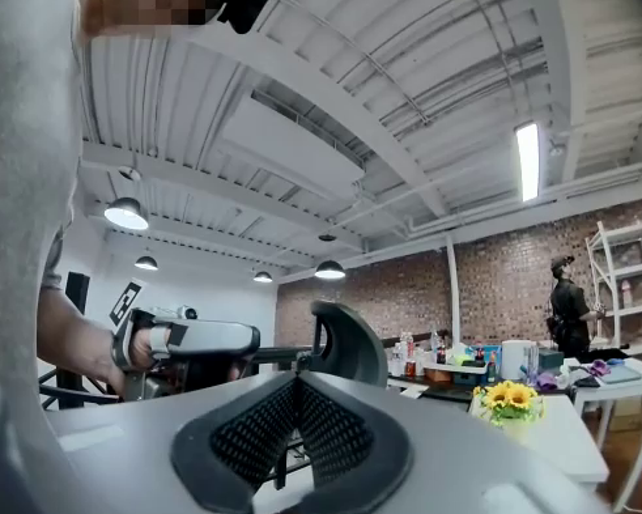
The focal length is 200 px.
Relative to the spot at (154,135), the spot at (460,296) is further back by 1.21 m.
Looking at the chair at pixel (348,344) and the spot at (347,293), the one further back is the spot at (347,293).
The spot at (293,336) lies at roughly 5.78 m from the camera.
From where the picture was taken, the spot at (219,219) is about 3.74 m away.
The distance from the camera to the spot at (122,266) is 3.70 m.
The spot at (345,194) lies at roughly 2.54 m from the camera.
